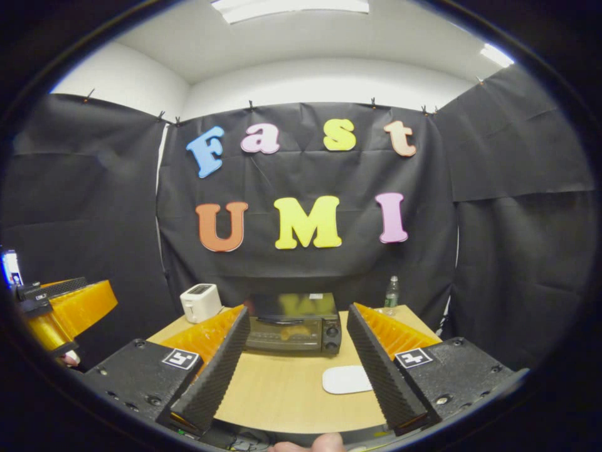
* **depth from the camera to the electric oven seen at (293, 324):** 21in
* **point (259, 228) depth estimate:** 42in
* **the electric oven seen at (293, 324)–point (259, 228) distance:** 26in
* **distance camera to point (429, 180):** 40in
